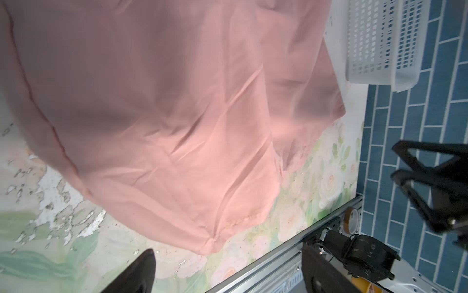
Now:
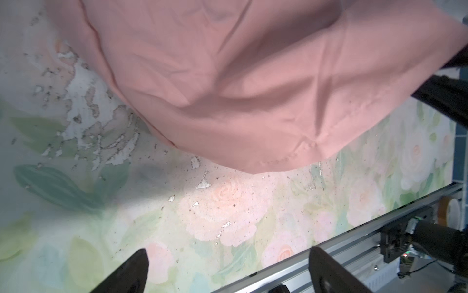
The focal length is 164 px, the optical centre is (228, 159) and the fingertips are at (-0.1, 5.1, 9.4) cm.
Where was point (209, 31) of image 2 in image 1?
[166, 141]
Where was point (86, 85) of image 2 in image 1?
[58, 177]
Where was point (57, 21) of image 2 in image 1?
[32, 136]
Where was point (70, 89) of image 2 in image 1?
[42, 183]
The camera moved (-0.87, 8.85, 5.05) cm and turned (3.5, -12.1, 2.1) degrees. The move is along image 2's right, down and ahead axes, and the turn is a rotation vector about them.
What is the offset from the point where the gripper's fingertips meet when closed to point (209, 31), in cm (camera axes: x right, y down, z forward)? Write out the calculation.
Same point in image 1: (166, 141)
Lens distortion: small
Corrected for the turn = (166, 141) rotated by (-3.5, 12.1, -2.1) degrees = (203, 153)
Shift in y = 153 - 31 = 122 px
Pixels from centre = 153 - 159 = -6 px
Depth = (focal length · move down - pixels from centre · move ahead) / shift = (164 · 8.85 - (-6) · 5.05) / 122 = (1451.4 - (-30.3)) / 122 = 1481.7 / 122 = 12.1 cm
Right of the camera ≈ -1.4 cm
Down from the camera ≈ -8.8 cm
From the fingertips = (right, down, depth) - fingertips = (-1.4, -8.8, 12.1) - (-0.1, 5.1, 9.4) = (-1.3, -13.9, 2.7) cm
Would the fingertips close on that exact spot? no
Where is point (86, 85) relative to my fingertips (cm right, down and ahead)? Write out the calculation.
Same point in image 1: (58, 177)
Lens distortion: small
Corrected for the turn = (58, 177) rotated by (-3.5, 12.1, -2.1) degrees = (117, 188)
Shift in y = 188 - 85 = 103 px
Pixels from centre = 188 - 159 = 29 px
Depth = (focal length · move down - pixels from centre · move ahead) / shift = (164 · 8.85 - 29 · 5.05) / 103 = (1451.4 - 146.45) / 103 = 1304.95 / 103 = 12.7 cm
Right of the camera ≈ -10.9 cm
Down from the camera ≈ -5.3 cm
From the fingertips = (right, down, depth) - fingertips = (-10.9, -5.3, 12.7) - (-0.1, 5.1, 9.4) = (-10.8, -10.4, 3.3) cm
Would the fingertips close on that exact spot? no
